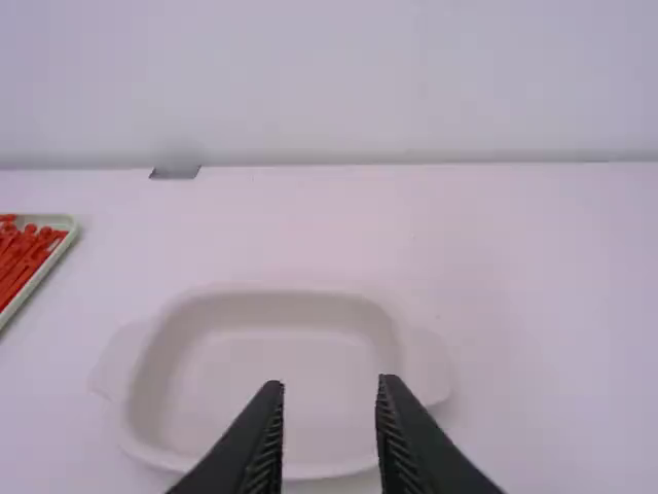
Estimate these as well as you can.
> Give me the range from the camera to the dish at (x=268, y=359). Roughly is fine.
approx. 32 centimetres
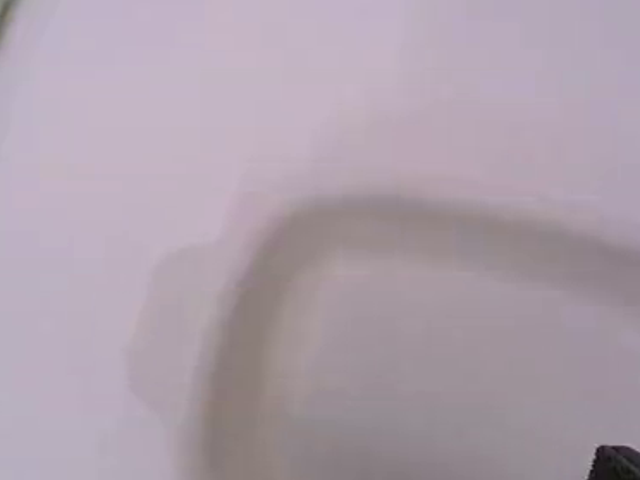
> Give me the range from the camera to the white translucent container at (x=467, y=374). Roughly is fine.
approx. 26 centimetres
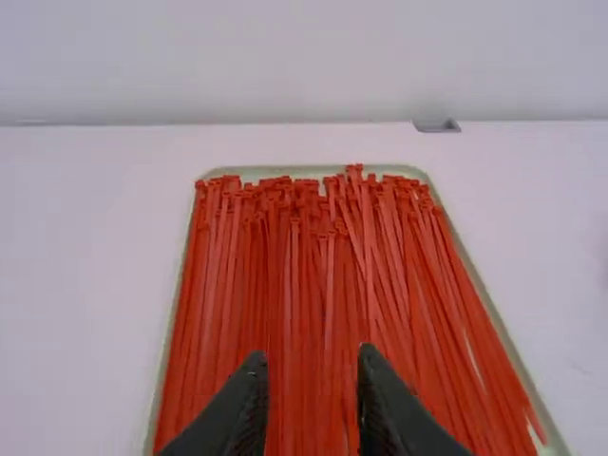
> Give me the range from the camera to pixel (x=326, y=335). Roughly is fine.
approx. 28 centimetres
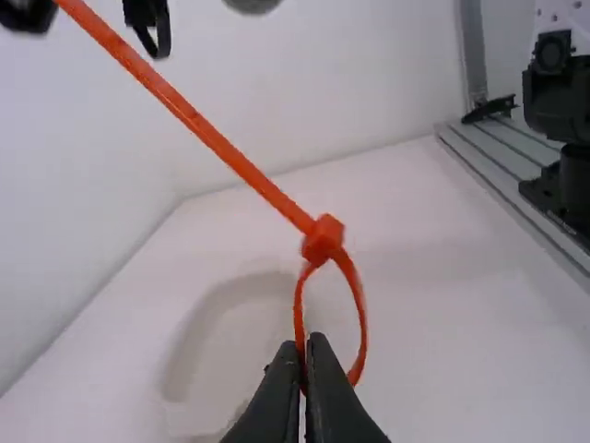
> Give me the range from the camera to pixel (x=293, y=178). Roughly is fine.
approx. 89 centimetres
